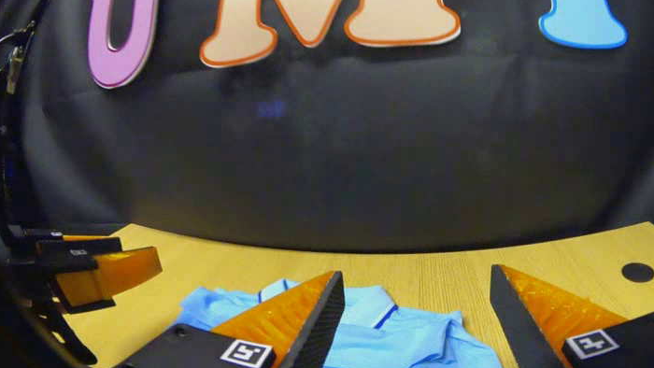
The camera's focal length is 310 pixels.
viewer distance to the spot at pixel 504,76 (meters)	0.307
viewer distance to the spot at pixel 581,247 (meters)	0.321
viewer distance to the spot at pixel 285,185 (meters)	0.427
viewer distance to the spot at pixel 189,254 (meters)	0.482
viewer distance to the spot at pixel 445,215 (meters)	0.401
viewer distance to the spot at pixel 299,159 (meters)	0.404
